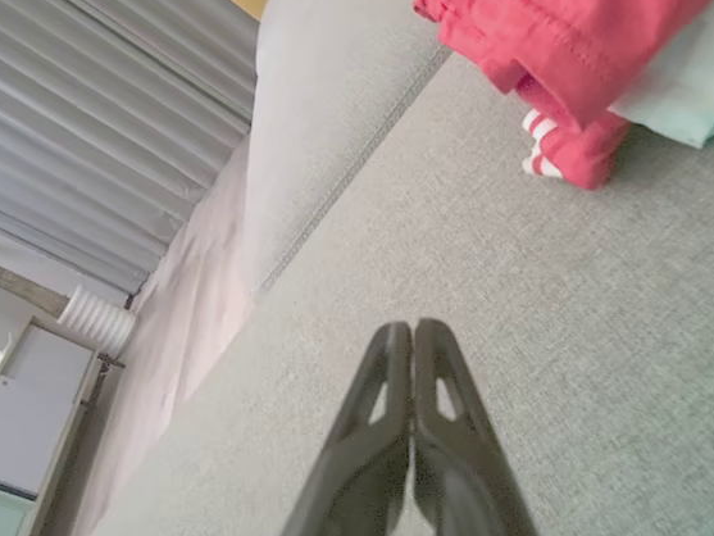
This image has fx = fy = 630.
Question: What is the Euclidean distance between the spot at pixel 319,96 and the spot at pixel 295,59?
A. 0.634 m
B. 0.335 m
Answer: B

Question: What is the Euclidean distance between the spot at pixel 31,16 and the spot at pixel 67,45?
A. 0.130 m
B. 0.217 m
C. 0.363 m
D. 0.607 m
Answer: B

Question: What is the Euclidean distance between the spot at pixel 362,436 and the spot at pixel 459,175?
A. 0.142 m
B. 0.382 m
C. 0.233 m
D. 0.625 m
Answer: C

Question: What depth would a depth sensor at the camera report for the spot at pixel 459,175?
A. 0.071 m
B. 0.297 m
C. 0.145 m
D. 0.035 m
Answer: B

